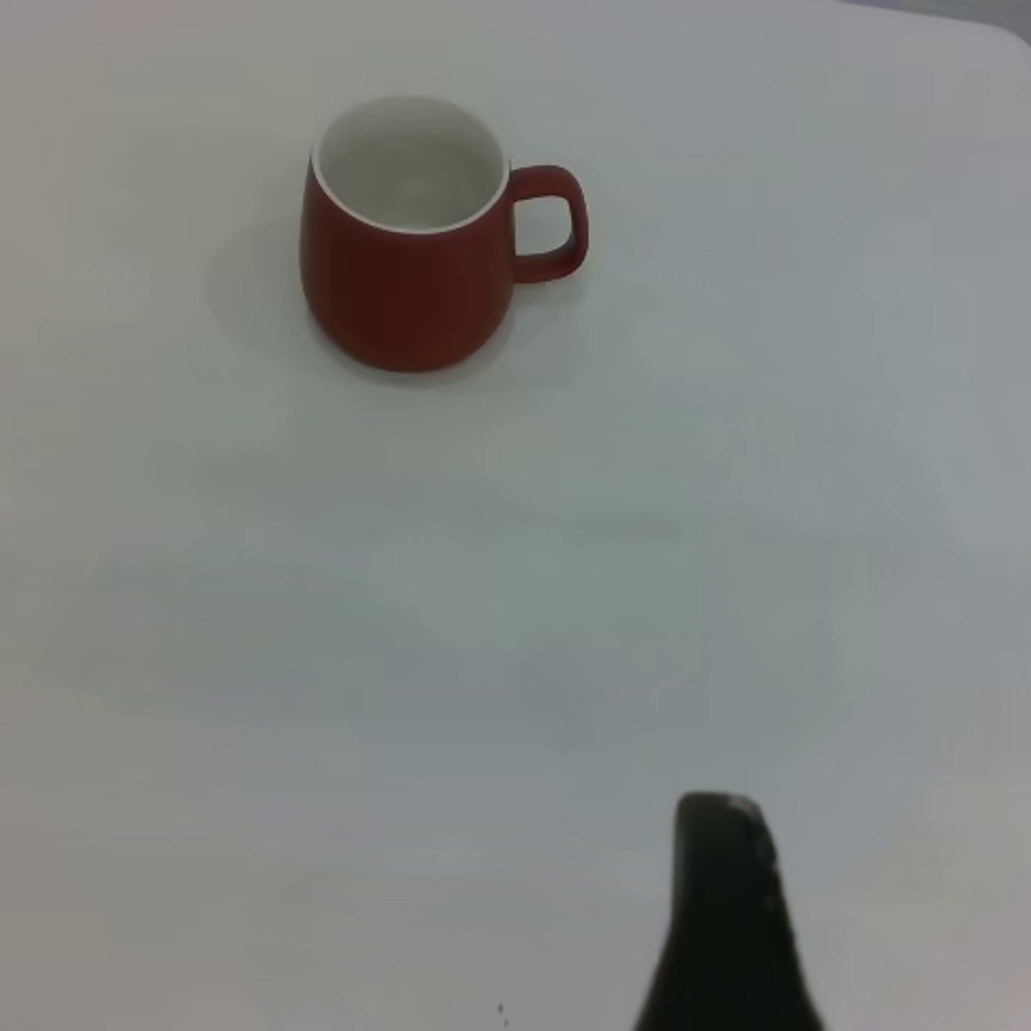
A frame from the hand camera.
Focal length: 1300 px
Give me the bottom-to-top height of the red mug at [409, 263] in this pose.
7.9 centimetres

